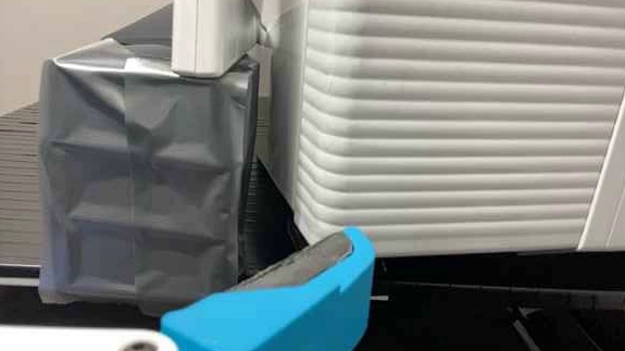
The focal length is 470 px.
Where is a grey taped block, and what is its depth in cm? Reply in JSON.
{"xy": [138, 190], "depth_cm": 21.2}
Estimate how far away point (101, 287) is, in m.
0.231
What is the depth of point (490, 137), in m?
0.192
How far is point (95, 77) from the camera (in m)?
0.193
